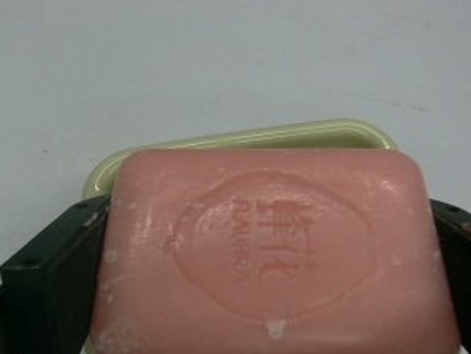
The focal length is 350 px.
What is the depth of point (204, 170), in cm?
8.3
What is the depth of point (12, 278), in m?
0.06
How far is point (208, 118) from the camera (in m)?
0.18
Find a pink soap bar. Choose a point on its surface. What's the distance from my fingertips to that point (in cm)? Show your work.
Where the fingertips would meet: pixel (257, 214), depth: about 11.2 cm
Pink soap bar: pixel (271, 278), depth: about 7.2 cm
Forward = object depth - fingertip depth = 7.2 - 11.2 = -4.0 cm
Right of the fingertips: about -0.1 cm
Down from the fingertips: about 1.1 cm
Straight-line distance = sqrt(forward^2 + right^2 + down^2) = sqrt((-4.0)^2 + (-0.1)^2 + 1.1^2) = 4.1 cm
